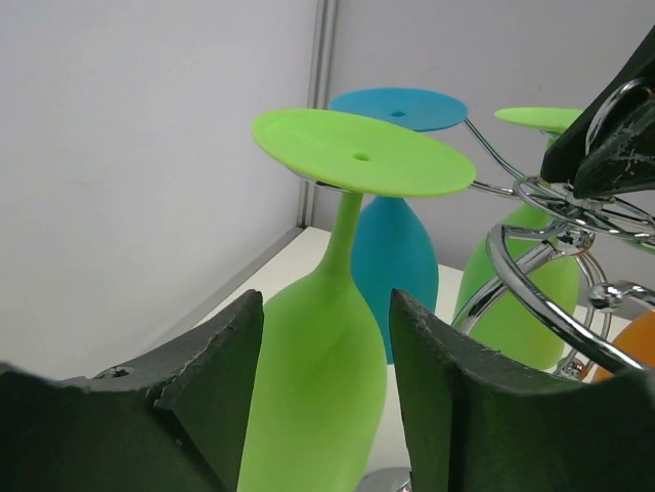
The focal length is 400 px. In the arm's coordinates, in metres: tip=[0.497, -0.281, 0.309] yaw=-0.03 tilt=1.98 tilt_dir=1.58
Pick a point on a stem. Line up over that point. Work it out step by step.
Stem: pixel (335, 261)
Where the gripper would land: (323, 349)
Error right in the image: about 0.002 m
Error up in the image: about 0.017 m
Image right, in the arm's axes = (cos(yaw), sin(yaw)) = (cos(-0.03), sin(-0.03)) = (1.000, -0.030)
Image up, in the arm's axes = (-sin(yaw), cos(yaw)) = (0.030, 1.000)
Move = error right * image right + error up * image up = 0.002 * (1.000, -0.030) + 0.017 * (0.030, 1.000) = (0.003, 0.017) m
Goal = tip + move = (0.497, -0.281) + (0.003, 0.017) = (0.500, -0.264) m
Distance to move = sqrt(0.003^2 + 0.017^2) = 0.017 m
Lined up already (within 0.02 m)? 0.017 < 0.02, so yes
